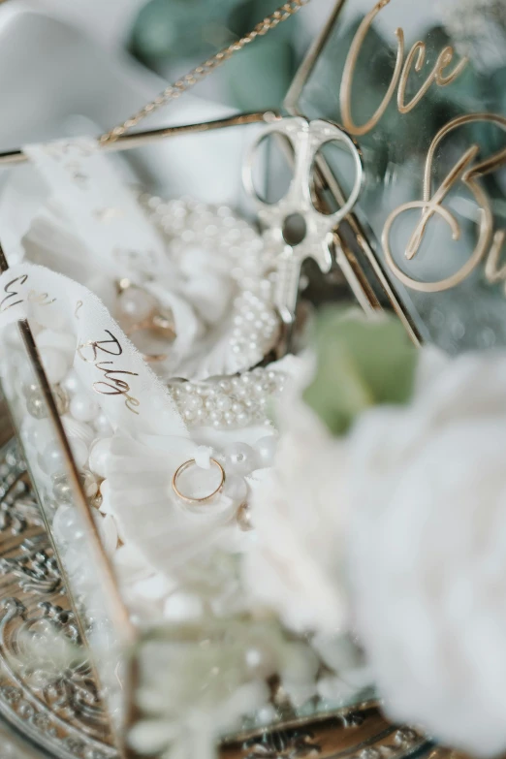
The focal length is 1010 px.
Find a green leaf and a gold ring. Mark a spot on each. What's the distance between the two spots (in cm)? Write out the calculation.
Green leaf: pixel (359, 366), depth ≈ 27.8 cm
Gold ring: pixel (197, 499), depth ≈ 36.1 cm
Offset across the image ≈ 6.8 cm
Depth offset = 36.1 - 27.8 = 8.3 cm
Total distance = √(offset across the image² + depth offset²) = √(6.8² + 8.3²) = 10.7 cm
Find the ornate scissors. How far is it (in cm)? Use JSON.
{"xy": [300, 205], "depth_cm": 46.0}
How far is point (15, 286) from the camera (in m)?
0.399
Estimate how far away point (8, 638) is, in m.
0.384
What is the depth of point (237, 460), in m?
0.379
